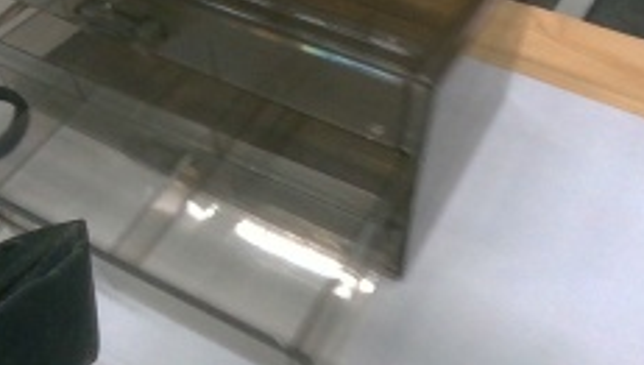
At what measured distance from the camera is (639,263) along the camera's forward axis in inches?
10.02

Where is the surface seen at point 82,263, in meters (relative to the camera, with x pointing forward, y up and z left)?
(0.080, -0.011, 0.032)

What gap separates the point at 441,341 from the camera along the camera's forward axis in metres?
0.233

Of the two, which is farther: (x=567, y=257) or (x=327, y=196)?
(x=567, y=257)

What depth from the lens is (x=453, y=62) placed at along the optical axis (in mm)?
178

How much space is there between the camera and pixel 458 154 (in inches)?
10.04

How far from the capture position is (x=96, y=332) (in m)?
0.084

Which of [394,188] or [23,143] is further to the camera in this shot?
[23,143]

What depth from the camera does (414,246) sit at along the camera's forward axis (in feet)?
0.806

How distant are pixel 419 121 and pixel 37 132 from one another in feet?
0.693

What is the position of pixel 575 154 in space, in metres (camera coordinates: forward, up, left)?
(0.294, 0.013, -0.123)

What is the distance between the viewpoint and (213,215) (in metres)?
0.270

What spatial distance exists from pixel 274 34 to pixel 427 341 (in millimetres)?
128

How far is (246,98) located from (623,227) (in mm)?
174

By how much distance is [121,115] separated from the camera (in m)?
0.270

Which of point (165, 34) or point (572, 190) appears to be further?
point (572, 190)

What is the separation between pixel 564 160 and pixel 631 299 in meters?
0.076

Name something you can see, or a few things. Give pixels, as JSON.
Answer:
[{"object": "box", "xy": [296, 4]}]
